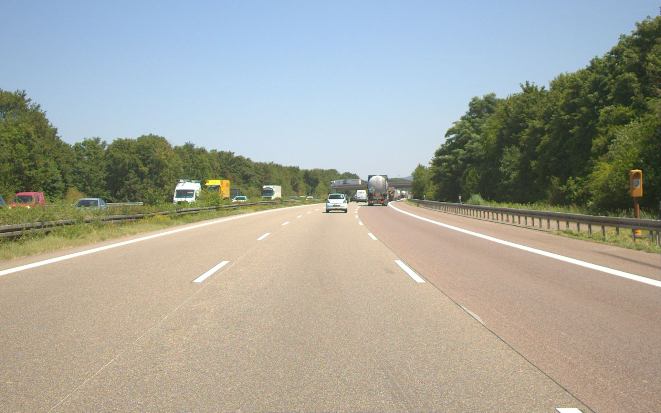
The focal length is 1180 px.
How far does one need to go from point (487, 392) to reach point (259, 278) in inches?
464

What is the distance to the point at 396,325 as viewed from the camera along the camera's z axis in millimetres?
13670

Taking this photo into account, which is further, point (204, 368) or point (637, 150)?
point (637, 150)

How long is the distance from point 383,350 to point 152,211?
140ft

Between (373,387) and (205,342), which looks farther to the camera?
(205,342)

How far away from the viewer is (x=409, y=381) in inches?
375

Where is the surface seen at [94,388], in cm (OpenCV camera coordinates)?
(-181, 143, 914)

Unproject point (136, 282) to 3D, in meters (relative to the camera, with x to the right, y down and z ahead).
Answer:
(-3.16, 1.32, 19.46)

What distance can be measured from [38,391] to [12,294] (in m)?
8.72

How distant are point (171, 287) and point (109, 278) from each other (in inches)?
87.3

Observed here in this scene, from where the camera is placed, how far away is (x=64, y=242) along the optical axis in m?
32.5

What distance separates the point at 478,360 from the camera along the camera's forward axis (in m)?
10.7

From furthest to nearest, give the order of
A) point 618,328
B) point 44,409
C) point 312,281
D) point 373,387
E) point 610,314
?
point 312,281, point 610,314, point 618,328, point 373,387, point 44,409

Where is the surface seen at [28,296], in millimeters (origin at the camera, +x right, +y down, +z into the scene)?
(-4350, 1359, 17104)

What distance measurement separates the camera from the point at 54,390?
9.02 m

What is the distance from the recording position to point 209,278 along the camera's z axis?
20468mm

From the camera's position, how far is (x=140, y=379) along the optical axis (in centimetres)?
959

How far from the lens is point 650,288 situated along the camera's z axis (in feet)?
62.0

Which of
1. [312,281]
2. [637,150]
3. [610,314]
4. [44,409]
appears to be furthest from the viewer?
[637,150]

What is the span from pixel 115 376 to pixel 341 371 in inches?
75.8

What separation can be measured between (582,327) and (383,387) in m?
4.76

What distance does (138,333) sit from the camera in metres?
12.6
